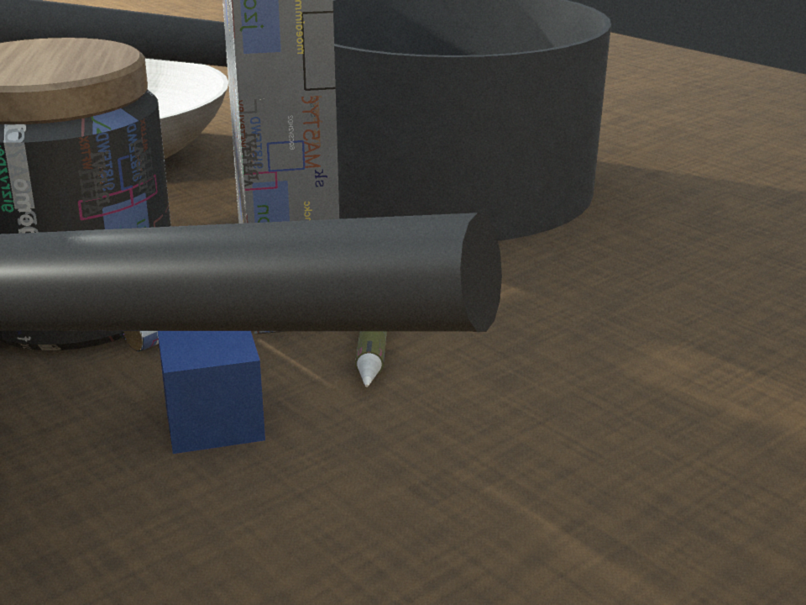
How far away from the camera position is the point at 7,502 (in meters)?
0.366

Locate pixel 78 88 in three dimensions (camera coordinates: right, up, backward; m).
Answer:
(-0.122, 0.080, -0.417)

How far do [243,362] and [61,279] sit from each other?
15.6cm

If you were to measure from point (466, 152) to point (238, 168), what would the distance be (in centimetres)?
11.5

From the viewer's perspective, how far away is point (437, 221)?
20.1cm

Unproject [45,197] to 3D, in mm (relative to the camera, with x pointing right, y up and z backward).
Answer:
(-137, 40, -425)

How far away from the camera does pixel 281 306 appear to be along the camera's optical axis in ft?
0.690

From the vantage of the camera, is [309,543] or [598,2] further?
[598,2]

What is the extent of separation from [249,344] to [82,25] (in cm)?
21.7

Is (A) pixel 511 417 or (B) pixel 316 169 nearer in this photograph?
(A) pixel 511 417

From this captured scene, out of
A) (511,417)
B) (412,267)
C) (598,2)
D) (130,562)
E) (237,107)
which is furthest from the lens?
(598,2)

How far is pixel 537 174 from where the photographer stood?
55.6 centimetres

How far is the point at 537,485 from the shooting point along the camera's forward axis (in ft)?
1.227

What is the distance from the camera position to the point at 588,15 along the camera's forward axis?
2.024 feet

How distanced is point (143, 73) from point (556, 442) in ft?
0.721

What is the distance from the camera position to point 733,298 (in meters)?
0.503

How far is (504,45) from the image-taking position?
67.1cm
